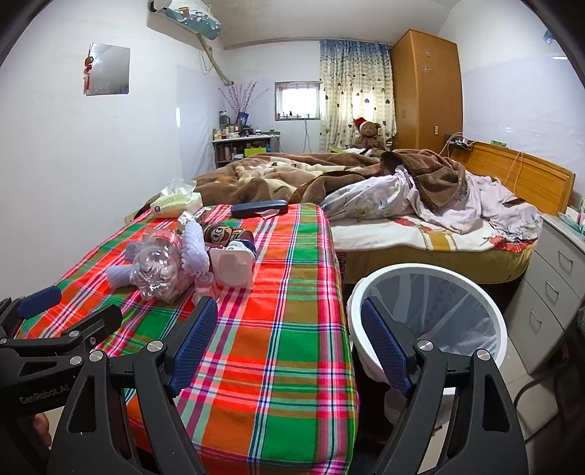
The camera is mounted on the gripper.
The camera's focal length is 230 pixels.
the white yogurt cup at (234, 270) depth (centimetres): 30.6
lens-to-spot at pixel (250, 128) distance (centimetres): 257.0
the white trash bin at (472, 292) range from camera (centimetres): 26.5
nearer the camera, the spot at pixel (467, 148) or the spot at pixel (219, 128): spot at pixel (467, 148)
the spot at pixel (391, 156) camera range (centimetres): 95.2
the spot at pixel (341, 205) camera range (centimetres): 76.1
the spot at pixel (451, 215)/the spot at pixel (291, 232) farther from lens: spot at pixel (451, 215)
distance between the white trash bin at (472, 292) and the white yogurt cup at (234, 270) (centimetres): 37.6
